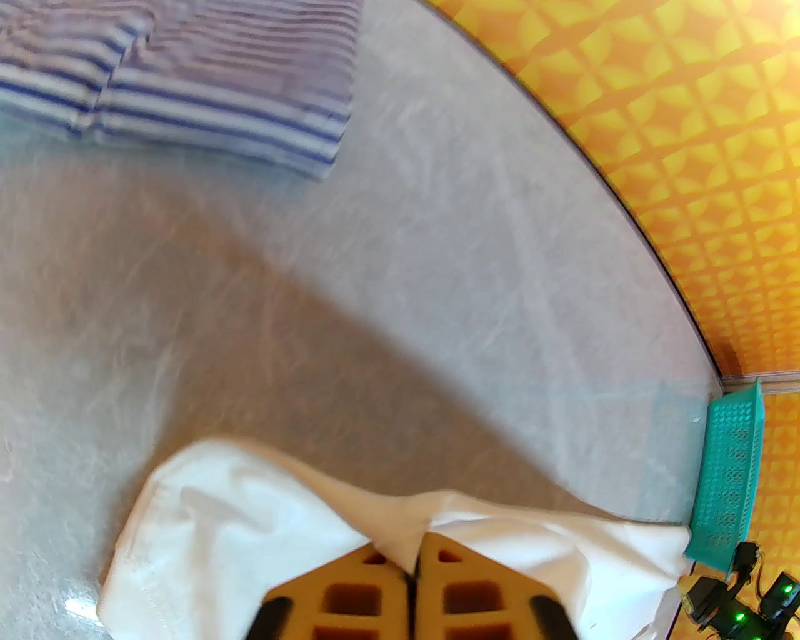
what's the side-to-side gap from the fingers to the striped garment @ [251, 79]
1.9 inches left, roughly.

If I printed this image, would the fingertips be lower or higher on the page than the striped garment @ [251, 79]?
In the image, the fingertips appear lower than the striped garment @ [251, 79].

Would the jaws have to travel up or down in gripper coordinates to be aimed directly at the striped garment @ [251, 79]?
You'd move up.

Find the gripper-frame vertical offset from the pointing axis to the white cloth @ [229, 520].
You'd move 1.9 inches down.

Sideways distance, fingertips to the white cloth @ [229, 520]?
Probably 2.4 inches left.

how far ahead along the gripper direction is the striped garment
4.2 inches along the approach axis.

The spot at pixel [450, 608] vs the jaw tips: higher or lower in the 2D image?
In the 2D image, the spot at pixel [450, 608] appears lower than the jaw tips.

